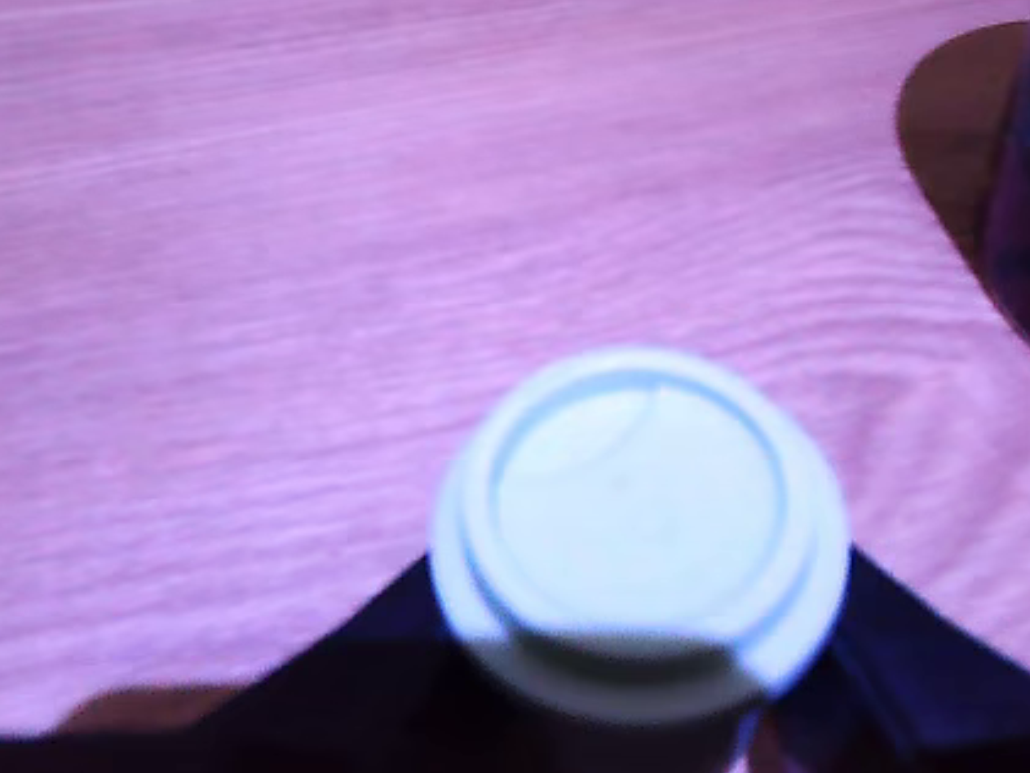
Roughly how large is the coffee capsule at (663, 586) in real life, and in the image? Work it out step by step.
True size ≈ 3.3 cm
Endpoints: (473, 433), (789, 688)
Apparent size = √((789 − 473)² + (688 − 433)²) = 406 px
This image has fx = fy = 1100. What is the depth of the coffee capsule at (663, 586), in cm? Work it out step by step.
Distance = focal length × true size ÷ apparent size = 1100 × 3.3 ÷ 406 = 8.9 cm
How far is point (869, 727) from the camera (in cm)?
8.2
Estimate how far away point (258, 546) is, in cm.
13.7
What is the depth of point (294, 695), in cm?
8.3
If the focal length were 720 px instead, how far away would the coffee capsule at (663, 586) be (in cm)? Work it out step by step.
Distance = focal length × true size ÷ apparent size = 720 × 3.3 ÷ 406 = 5.9 cm
